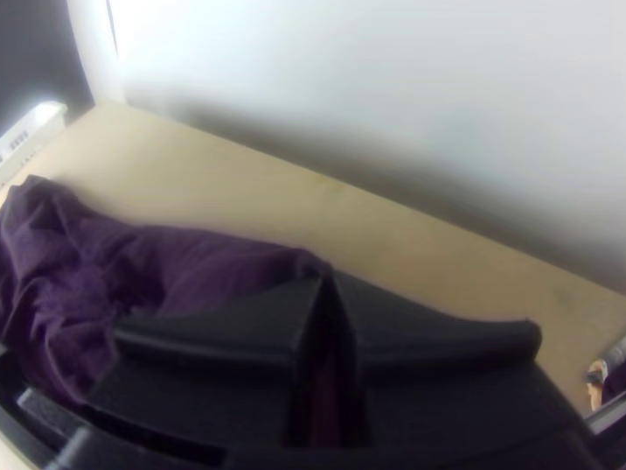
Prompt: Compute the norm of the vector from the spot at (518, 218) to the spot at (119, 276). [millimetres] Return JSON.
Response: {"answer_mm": 596}

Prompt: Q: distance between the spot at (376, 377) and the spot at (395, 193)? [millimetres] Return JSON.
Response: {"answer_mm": 554}

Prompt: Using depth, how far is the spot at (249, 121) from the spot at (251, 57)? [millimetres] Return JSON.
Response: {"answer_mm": 161}

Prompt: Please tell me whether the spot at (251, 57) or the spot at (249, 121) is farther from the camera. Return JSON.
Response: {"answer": "spot at (249, 121)"}

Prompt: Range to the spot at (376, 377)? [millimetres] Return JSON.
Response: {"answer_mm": 38}

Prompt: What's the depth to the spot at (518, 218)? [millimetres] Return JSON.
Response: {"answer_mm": 446}

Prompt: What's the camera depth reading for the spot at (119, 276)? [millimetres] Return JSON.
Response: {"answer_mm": 261}

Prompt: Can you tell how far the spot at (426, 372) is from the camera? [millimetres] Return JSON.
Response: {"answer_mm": 38}

